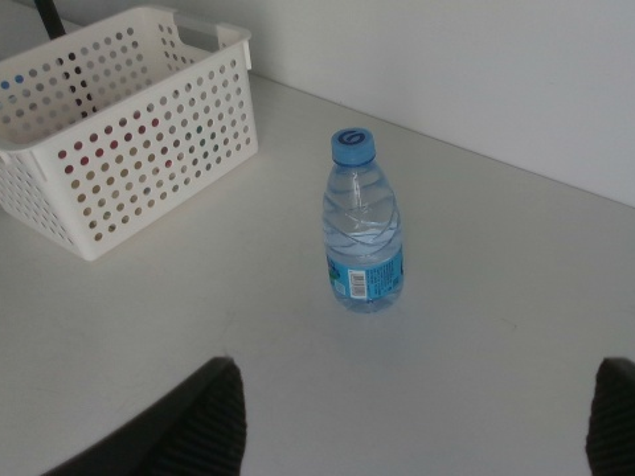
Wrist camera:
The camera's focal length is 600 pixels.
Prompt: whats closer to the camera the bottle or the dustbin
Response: The bottle

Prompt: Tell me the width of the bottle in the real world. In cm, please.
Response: About 6cm

